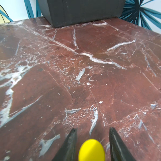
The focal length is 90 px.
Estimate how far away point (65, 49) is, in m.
0.23
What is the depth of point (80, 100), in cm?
14.4
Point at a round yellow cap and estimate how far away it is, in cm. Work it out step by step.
Location: (91, 149)
Edges: (79, 149), (104, 149)
Apparent size = 104 - 79 = 25 px
Real size ≈ 2.4 cm
Depth = focal length × real size / apparent size = 90 × 2.4 / 25 = 8.6 cm
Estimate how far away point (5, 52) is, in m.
0.21
